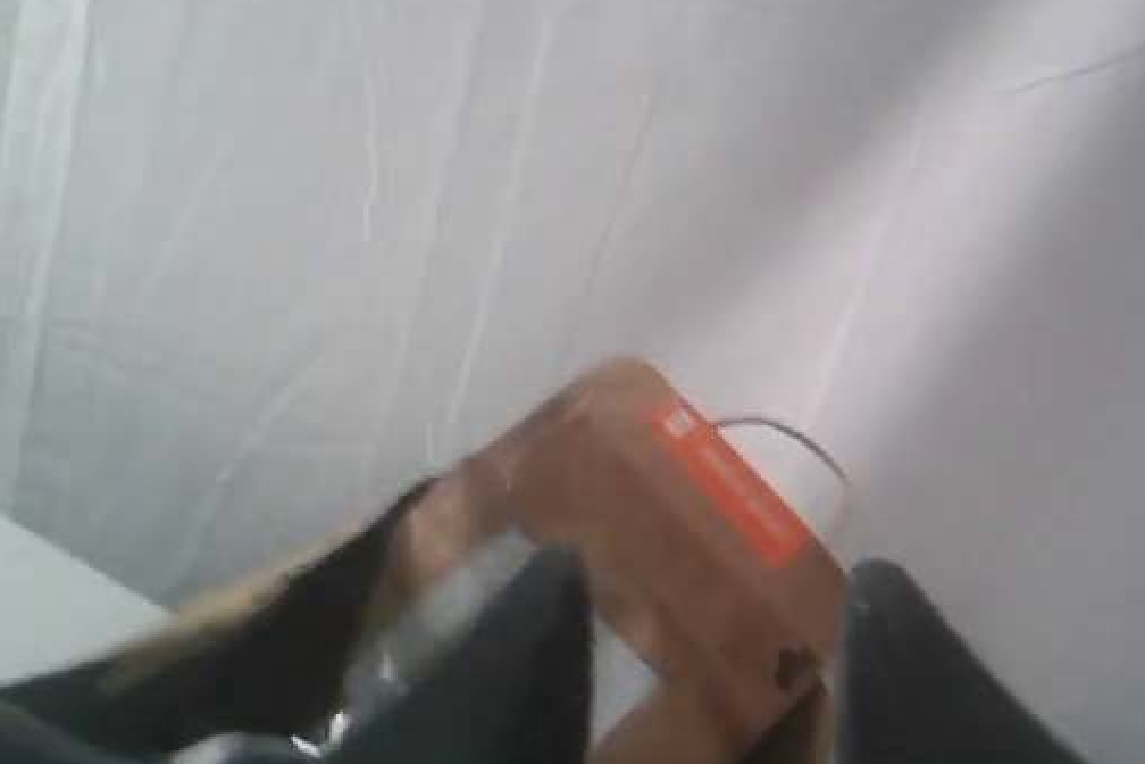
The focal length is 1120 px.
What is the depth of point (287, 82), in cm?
68.9
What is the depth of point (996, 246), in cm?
53.9
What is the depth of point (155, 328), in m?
0.768
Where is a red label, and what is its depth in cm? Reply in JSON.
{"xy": [753, 505], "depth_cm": 32.8}
